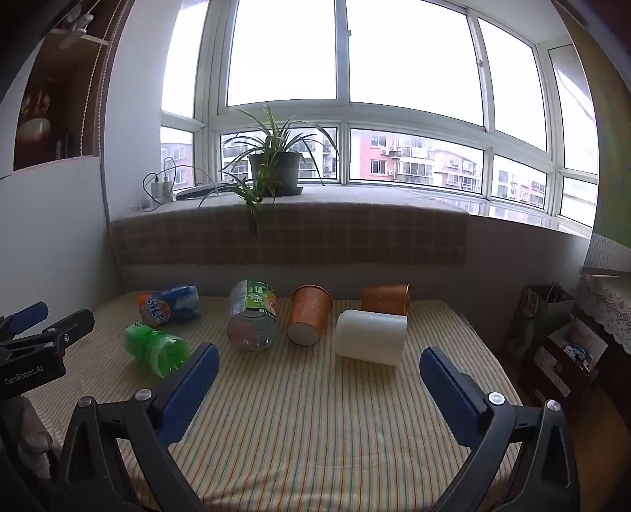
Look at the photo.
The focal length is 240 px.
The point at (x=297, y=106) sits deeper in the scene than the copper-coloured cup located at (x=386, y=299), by 59.6 cm.
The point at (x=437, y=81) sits 96.1 cm from the camera.
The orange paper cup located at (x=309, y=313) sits 36.7 cm from the camera.
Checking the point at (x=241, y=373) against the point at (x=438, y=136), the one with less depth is the point at (x=241, y=373).
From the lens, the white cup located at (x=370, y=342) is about 31.0 cm away.
